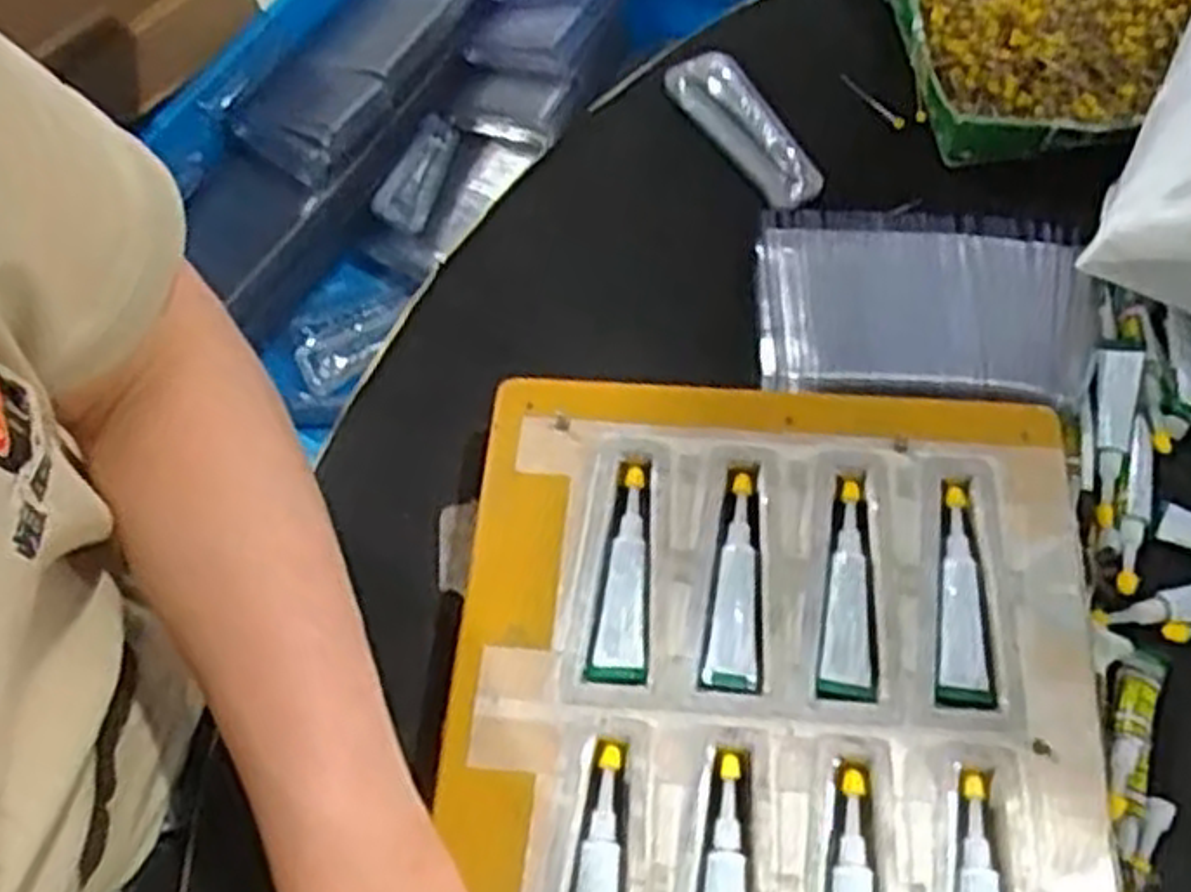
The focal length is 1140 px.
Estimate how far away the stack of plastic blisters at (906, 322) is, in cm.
49.7
